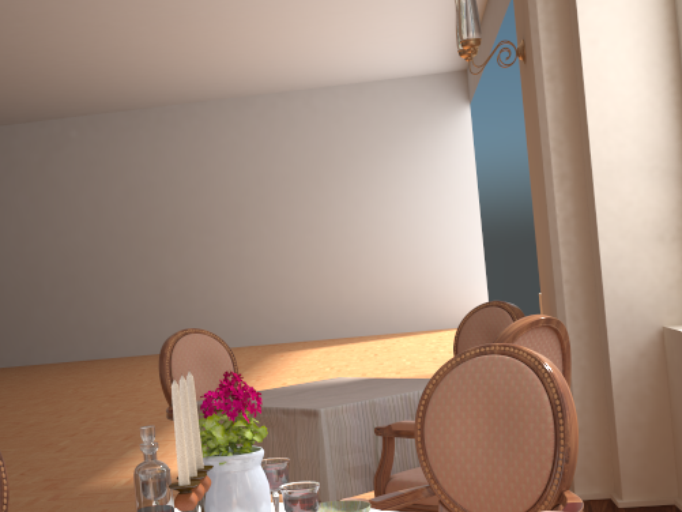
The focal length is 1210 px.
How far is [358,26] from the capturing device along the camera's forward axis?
48.4ft

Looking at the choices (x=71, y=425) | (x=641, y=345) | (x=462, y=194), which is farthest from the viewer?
(x=462, y=194)

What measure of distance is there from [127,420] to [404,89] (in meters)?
10.3

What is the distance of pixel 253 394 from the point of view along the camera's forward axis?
6.27ft

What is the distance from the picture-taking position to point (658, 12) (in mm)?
4628

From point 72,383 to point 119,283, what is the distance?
15.7 feet

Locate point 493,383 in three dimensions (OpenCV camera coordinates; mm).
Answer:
(332, 280, 2686)

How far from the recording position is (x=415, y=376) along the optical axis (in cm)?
1187

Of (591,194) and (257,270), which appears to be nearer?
(591,194)

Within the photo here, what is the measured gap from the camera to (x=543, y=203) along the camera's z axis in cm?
495

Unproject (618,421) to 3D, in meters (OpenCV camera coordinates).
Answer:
(1.03, 0.62, 4.63)

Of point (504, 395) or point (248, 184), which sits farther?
point (248, 184)

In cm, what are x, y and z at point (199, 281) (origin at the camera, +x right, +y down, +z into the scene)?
(-229, 41, 1944)

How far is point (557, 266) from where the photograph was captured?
4841 millimetres

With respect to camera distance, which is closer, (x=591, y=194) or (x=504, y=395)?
(x=504, y=395)

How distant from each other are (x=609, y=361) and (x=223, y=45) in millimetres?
11032

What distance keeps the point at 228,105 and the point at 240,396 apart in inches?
701

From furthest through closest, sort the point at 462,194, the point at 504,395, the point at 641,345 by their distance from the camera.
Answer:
the point at 462,194 → the point at 641,345 → the point at 504,395

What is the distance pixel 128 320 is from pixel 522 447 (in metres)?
17.3

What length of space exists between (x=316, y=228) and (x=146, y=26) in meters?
6.58

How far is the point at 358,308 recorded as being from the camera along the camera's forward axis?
19.3 m

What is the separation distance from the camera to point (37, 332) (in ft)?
64.2

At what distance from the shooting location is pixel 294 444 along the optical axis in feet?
13.3
